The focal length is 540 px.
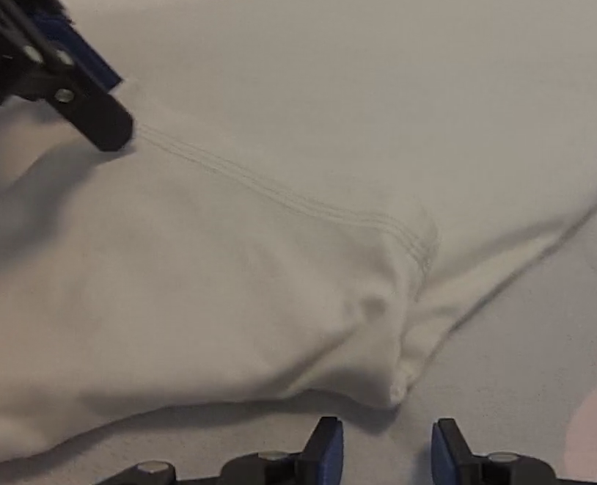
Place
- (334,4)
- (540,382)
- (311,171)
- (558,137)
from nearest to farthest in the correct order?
1. (540,382)
2. (311,171)
3. (558,137)
4. (334,4)

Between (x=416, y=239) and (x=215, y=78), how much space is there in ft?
0.390

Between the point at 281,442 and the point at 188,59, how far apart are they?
0.577 feet

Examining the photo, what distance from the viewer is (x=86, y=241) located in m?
0.186

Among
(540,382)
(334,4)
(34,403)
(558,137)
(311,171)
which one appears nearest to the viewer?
(34,403)

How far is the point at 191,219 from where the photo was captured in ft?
0.635

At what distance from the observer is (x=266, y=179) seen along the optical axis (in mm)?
206

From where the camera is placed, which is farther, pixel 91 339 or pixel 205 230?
pixel 205 230

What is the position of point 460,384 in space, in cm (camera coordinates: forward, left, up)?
(17.2, -5.3, -4.7)

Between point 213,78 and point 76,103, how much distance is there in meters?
0.075

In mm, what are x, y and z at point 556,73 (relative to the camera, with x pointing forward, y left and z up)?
(273, -139, 98)

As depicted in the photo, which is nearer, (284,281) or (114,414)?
(114,414)

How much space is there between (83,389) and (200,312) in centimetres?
4.4

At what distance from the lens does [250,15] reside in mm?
268

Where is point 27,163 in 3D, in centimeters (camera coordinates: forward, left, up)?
(20.8, 11.3, 3.4)

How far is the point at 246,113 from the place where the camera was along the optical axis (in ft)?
0.750

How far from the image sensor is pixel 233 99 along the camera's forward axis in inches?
9.17

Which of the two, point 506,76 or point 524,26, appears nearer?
point 506,76

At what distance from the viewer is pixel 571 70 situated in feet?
0.911

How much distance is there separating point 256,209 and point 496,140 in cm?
11.5

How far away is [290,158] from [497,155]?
0.091 meters

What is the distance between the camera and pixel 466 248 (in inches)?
7.87

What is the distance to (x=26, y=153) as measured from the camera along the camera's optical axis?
0.693 ft
